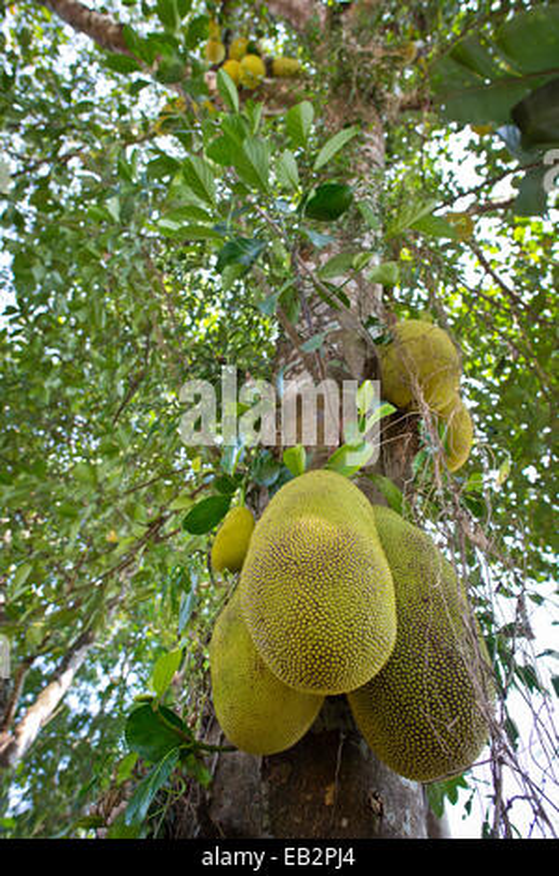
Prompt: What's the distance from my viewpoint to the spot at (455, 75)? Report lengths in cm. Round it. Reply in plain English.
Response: 68 centimeters.

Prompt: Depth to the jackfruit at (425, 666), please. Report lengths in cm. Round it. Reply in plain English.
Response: It's about 98 centimeters away.

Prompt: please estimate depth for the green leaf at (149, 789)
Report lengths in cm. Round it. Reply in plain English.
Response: Its depth is about 106 centimeters.

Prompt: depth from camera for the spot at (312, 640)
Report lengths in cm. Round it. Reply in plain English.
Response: Somewhere near 90 centimeters.

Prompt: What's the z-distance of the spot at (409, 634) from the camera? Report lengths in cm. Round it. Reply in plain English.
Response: 104 centimeters.

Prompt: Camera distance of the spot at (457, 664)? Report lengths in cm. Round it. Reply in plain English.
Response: 100 centimeters.

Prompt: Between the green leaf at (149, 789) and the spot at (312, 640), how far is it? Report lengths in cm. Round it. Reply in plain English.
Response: The distance is about 41 centimeters.

